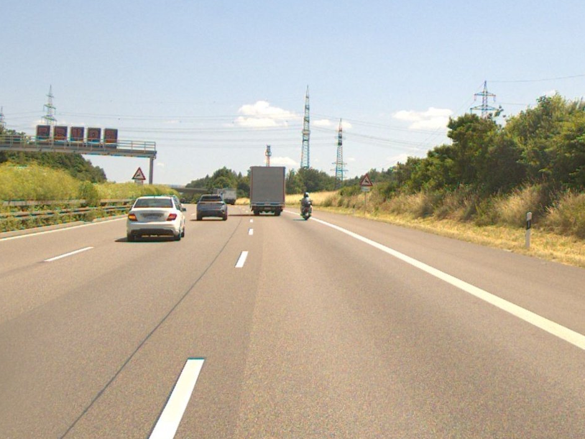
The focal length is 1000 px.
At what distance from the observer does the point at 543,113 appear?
48104mm

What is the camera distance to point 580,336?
11.0 metres

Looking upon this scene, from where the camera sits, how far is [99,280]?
60.6ft

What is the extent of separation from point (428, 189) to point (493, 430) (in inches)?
2624

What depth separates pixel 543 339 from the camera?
35.6ft

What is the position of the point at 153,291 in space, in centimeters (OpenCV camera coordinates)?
(-223, 110, 1627)

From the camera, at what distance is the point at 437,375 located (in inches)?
341

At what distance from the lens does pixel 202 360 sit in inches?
365

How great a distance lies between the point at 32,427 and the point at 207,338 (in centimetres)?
427

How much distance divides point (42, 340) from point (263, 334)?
92.4 inches

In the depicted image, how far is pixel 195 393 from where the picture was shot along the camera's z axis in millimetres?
7903

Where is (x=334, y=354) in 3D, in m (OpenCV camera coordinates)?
(0.41, 1.24, 9.75)

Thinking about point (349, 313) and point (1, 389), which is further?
point (349, 313)

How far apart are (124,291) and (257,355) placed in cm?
701

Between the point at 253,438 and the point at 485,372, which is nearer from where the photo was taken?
the point at 253,438

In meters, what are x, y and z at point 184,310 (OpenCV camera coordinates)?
(-1.44, 1.16, 13.50)

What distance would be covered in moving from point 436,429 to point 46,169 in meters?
42.4

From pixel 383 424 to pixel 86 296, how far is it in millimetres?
9314

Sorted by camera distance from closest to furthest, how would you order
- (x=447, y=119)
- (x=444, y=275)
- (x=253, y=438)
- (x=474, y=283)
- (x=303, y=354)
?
1. (x=253, y=438)
2. (x=303, y=354)
3. (x=474, y=283)
4. (x=444, y=275)
5. (x=447, y=119)

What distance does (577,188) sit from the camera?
37.1 meters

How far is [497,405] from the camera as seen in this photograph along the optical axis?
7.52m

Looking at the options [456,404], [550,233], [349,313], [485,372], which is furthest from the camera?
[550,233]

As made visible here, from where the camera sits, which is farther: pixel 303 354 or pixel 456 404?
pixel 303 354
